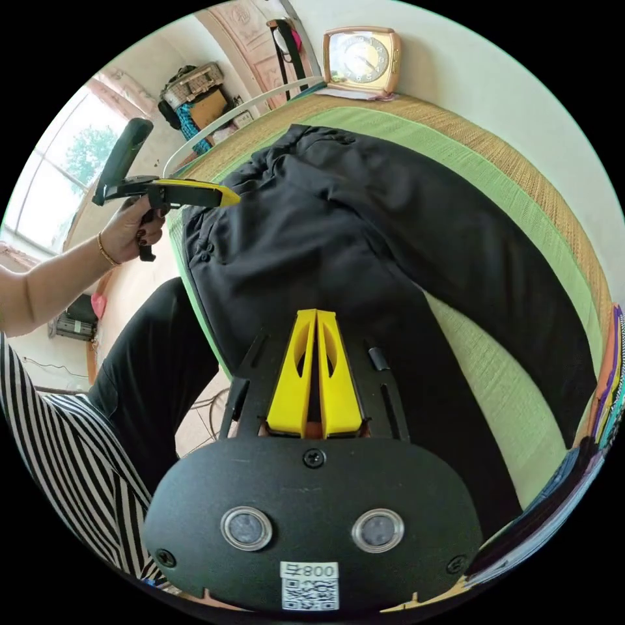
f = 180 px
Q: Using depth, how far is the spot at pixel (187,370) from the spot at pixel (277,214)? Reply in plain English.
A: The vector from the spot at pixel (187,370) to the spot at pixel (277,214) has a length of 0.333 m.
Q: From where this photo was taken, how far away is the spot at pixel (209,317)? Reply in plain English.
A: The distance from the camera to the spot at pixel (209,317) is 0.248 m.
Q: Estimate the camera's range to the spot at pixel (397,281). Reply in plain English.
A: Along the camera's viewing axis, the spot at pixel (397,281) is 0.215 m out.
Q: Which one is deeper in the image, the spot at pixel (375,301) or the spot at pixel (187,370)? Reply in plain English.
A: Checking the spot at pixel (187,370) against the spot at pixel (375,301), the farther from the camera turns out to be the spot at pixel (187,370).
